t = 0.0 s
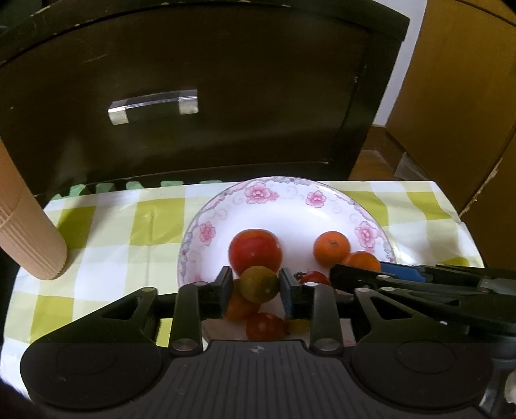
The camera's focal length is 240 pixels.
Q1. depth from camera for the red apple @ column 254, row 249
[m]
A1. ~0.177 metres

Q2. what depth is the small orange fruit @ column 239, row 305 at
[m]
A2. ~0.162 metres

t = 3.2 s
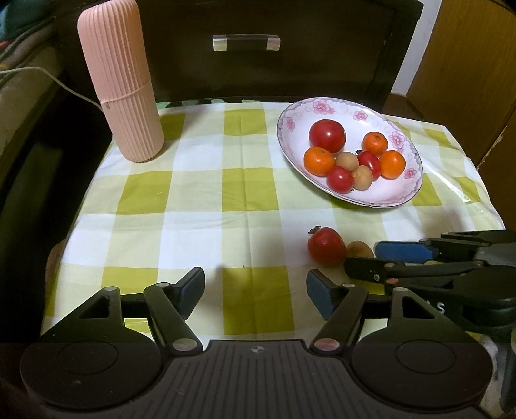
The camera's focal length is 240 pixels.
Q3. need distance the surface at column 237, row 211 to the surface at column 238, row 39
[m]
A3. ~0.230 metres

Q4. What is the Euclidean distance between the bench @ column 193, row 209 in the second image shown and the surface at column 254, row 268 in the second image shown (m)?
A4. ~0.083 metres

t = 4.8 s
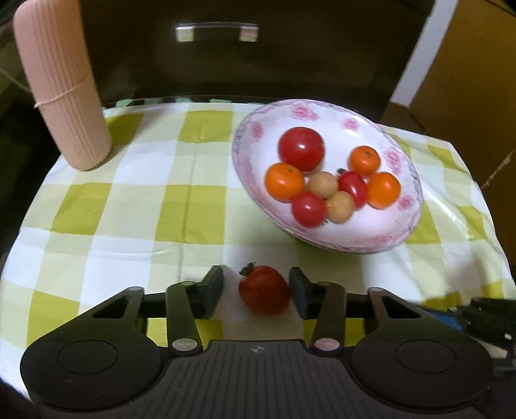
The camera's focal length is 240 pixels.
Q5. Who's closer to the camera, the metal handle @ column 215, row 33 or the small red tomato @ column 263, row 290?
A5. the small red tomato

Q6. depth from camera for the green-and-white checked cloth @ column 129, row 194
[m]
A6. ~0.196 metres

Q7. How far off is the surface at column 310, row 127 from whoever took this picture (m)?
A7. ~0.254 metres

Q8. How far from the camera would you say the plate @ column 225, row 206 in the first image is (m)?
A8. ~0.221 metres

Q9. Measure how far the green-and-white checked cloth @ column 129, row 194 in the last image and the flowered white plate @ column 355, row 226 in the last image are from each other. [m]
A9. ~0.202 metres

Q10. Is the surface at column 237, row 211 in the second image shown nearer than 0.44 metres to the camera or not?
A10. yes

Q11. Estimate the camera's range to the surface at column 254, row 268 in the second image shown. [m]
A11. ~0.204 metres

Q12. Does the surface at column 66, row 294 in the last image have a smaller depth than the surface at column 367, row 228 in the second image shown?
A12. yes

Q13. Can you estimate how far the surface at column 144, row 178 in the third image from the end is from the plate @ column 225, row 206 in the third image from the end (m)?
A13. ~0.133 metres

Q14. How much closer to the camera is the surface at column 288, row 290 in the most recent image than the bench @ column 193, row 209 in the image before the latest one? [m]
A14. 0.084 metres

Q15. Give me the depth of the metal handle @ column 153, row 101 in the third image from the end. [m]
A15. ~0.197 metres

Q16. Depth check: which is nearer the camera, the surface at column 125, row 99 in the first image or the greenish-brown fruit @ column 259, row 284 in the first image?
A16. the greenish-brown fruit @ column 259, row 284 in the first image

